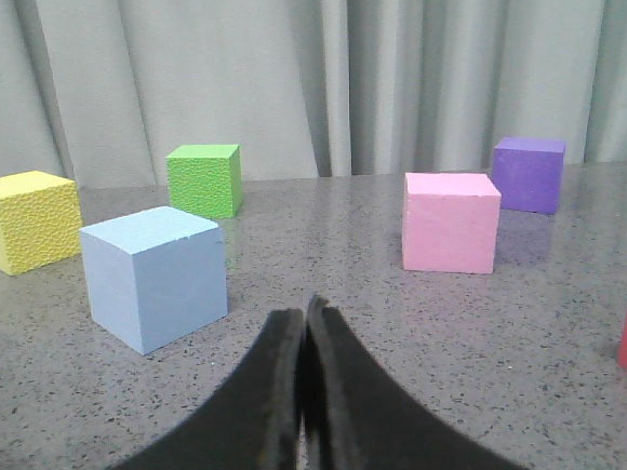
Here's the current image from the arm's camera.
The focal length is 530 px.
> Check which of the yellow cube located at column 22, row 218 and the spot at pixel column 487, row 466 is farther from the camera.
The yellow cube located at column 22, row 218.
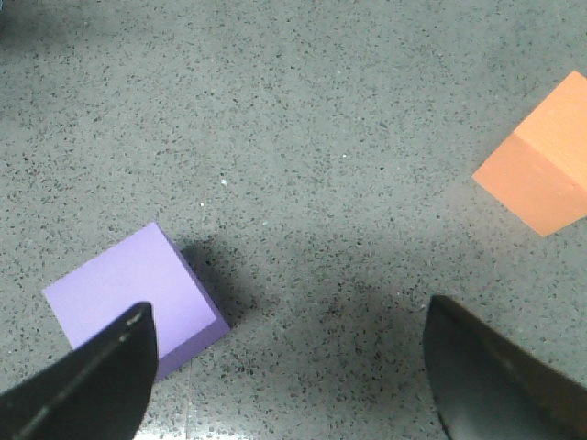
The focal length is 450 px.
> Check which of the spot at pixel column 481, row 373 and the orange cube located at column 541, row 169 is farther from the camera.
The orange cube located at column 541, row 169.
